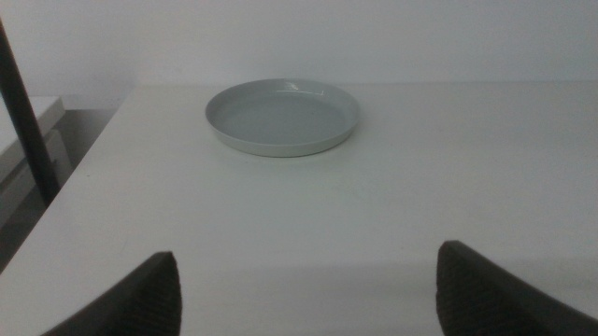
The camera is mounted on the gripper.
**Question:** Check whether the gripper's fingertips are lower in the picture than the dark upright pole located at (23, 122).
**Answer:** Yes.

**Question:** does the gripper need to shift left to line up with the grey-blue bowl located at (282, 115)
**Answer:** Yes.

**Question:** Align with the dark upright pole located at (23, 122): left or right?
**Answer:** Left for the dark upright pole located at (23, 122).

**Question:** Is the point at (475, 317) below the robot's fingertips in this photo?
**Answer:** Yes.

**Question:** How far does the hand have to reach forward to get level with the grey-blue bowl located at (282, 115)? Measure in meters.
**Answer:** Estimated 0.417 meters.

